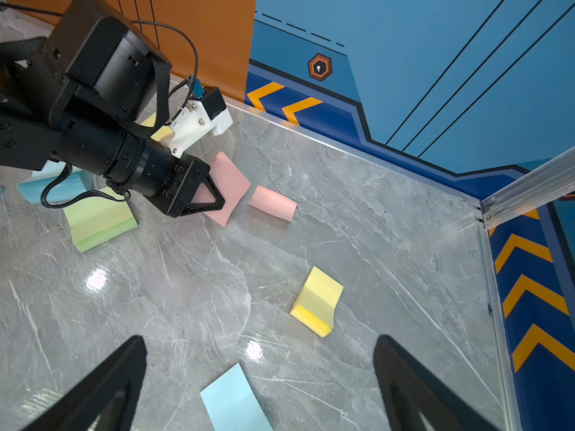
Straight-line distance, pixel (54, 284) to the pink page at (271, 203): 31.7 centimetres.
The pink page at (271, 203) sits 41.0 centimetres from the camera.
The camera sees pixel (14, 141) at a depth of 13.5 centimetres.
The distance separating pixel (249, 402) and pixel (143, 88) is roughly 32.2 centimetres.
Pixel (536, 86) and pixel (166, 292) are 61.0 centimetres apart.
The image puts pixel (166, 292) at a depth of 31.2 centimetres.
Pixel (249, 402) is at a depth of 28.1 centimetres.
